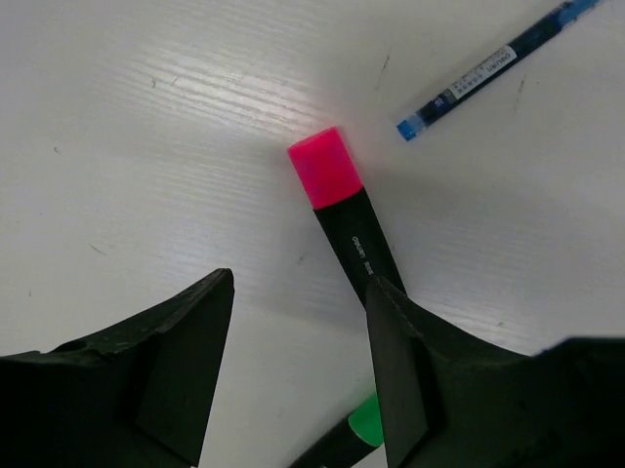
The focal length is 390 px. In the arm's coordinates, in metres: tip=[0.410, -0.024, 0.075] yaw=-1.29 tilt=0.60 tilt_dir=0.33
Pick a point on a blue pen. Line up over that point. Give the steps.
Blue pen: at (567, 14)
Going straight down, the gripper lands at: (305, 237)
Gap right in the picture ≈ 0.112 m
Gap up in the picture ≈ 0.105 m
Picture right, in the arm's axes = (cos(yaw), sin(yaw)) = (cos(-1.29), sin(-1.29)) = (0.277, -0.961)
Picture up, in the arm's axes = (-sin(yaw), cos(yaw)) = (0.961, 0.277)
Move = gap right * picture right + gap up * picture up = 0.112 * (0.277, -0.961) + 0.105 * (0.961, 0.277) = (0.132, -0.079) m
Goal = tip + move = (0.410, -0.024) + (0.132, -0.079) = (0.542, -0.103) m
Length of the move = sqrt(0.132^2 + (-0.079)^2) = 0.154 m
Lined up before the move (within 0.02 m)? 0.154 >= 0.02, so no
